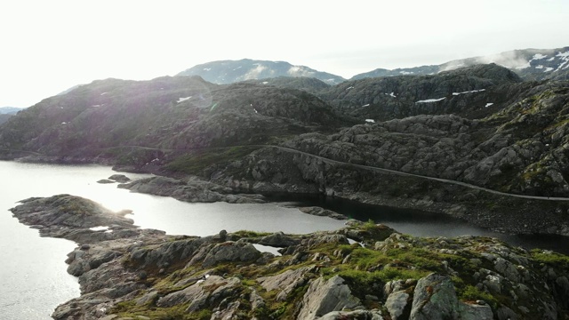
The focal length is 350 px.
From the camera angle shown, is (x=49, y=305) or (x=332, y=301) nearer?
(x=332, y=301)

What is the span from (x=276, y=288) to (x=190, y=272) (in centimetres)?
2088

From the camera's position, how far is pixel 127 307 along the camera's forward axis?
148ft

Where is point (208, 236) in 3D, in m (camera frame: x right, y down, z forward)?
(-14.30, 14.47, 66.00)

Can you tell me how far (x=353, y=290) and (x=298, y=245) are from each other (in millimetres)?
27947

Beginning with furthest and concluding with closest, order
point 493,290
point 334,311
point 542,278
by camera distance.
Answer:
point 542,278, point 493,290, point 334,311

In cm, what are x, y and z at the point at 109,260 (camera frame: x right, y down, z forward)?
(-3511, 2028, 7050)

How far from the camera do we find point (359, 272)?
3102 cm

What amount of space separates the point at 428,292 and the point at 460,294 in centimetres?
492

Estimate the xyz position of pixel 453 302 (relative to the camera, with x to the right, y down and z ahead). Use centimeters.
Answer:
(1231, 1037, 2550)

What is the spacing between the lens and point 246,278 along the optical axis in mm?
44188

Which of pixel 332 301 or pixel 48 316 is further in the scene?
pixel 48 316

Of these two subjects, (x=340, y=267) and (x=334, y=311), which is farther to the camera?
(x=340, y=267)

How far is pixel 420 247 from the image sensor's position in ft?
149

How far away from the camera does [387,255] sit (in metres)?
38.7

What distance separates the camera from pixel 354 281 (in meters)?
29.6

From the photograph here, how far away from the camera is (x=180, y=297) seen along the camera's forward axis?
4147 cm

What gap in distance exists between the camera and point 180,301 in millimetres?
40656

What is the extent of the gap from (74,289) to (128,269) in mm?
9407

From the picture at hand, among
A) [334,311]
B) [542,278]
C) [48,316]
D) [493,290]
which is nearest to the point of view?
[334,311]

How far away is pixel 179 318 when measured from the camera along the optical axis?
3616 centimetres

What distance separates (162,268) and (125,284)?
6.24 m

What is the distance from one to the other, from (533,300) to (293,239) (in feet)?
123
